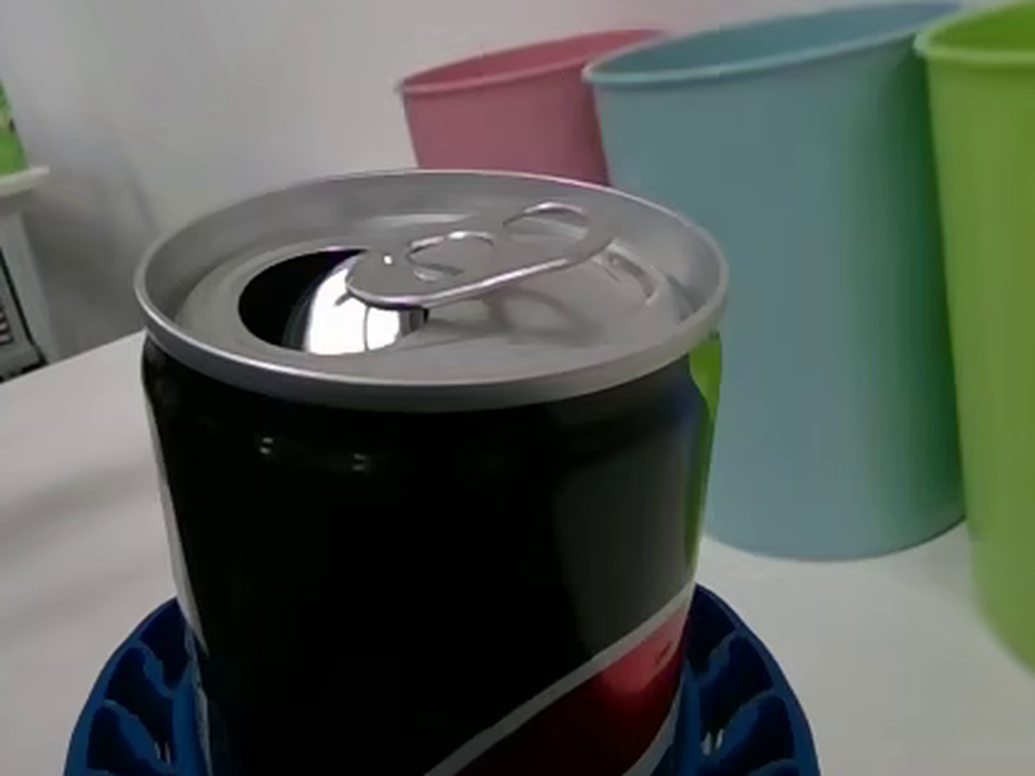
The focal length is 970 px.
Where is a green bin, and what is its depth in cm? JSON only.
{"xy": [991, 316], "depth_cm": 31.1}
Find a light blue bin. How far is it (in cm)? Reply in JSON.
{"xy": [802, 269], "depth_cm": 38.2}
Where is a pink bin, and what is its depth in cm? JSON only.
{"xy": [503, 104], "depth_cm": 50.3}
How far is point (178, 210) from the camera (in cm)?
152.6
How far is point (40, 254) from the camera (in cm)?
264.9
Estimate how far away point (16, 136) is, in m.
1.66
